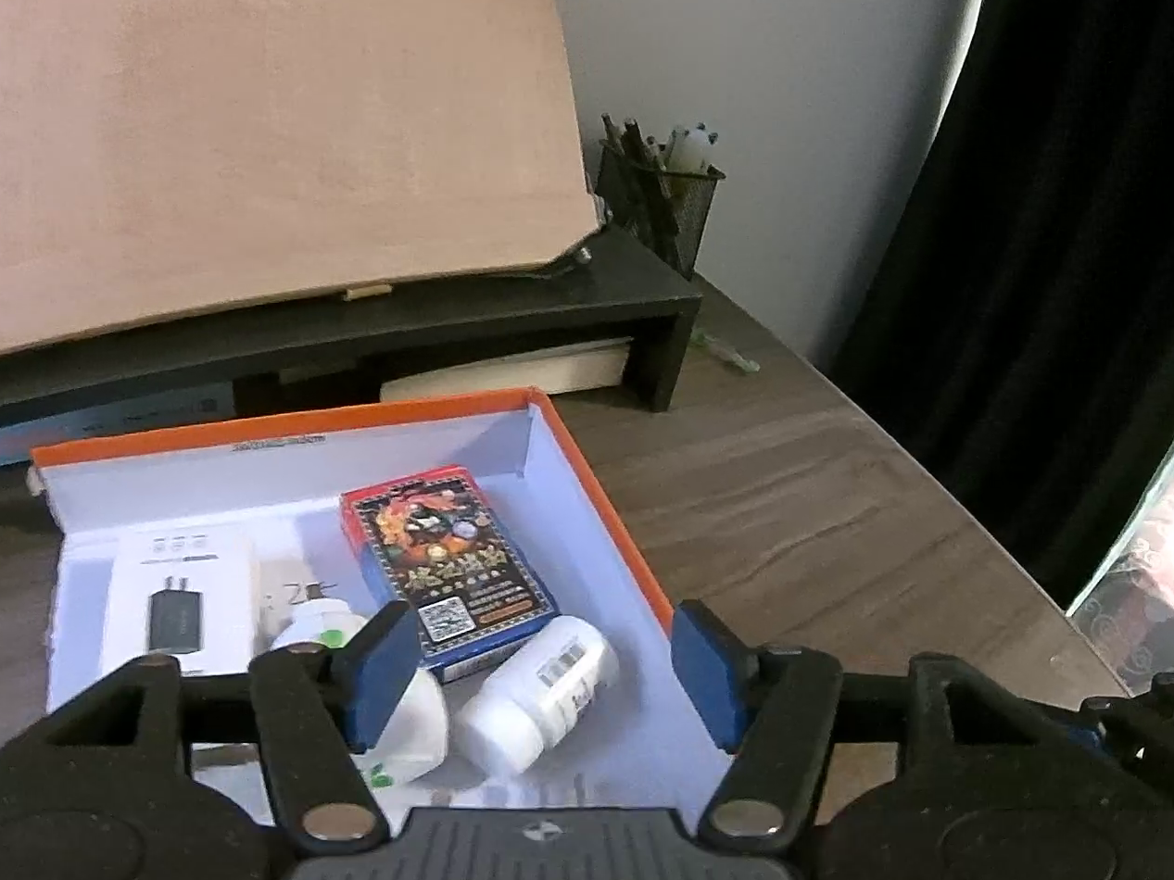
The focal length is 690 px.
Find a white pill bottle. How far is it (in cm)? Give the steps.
Position in the image: (539, 692)
Opposite edges: (500, 665), (570, 732)
Apparent size = √((570 - 500)² + (732 - 665)²) = 97 px
Physical size ≈ 3.2 cm
Depth = focal length × physical size / apparent size = 690 × 3.2 / 97 = 22.8 cm
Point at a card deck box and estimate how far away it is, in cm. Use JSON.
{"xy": [447, 558], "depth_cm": 26.1}
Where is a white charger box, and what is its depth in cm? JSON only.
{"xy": [183, 599], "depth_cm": 21.6}
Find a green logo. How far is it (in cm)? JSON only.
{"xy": [414, 724], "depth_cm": 18.6}
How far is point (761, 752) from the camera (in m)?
0.074
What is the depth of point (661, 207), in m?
0.475
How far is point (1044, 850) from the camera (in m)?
0.046
